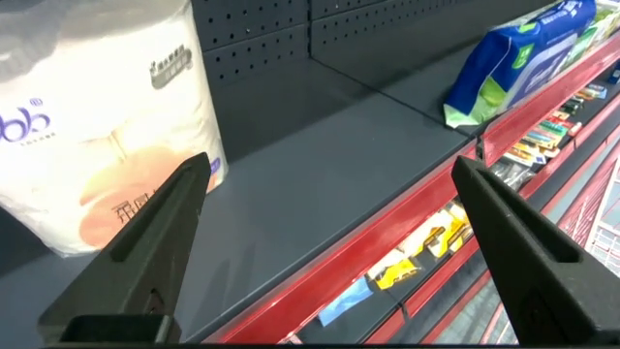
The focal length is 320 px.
* **the spot at pixel (x=393, y=143) depth value:** 35.2 cm
* **estimated 3D distance, the spot at pixel (x=575, y=65) to the spot at pixel (x=218, y=80):** 52.9 cm
* **the spot at pixel (x=282, y=156) camera depth:** 34.1 cm
* **closer one (the spot at pixel (x=604, y=83), the spot at pixel (x=218, y=80)):** the spot at pixel (x=218, y=80)
* **the spot at pixel (x=512, y=296) observed depth:** 8.9 cm
* **the spot at pixel (x=320, y=78) depth (from camera):** 47.0 cm
* **est. distance the spot at pixel (x=393, y=143) to the spot at pixel (x=282, y=156):** 12.3 cm
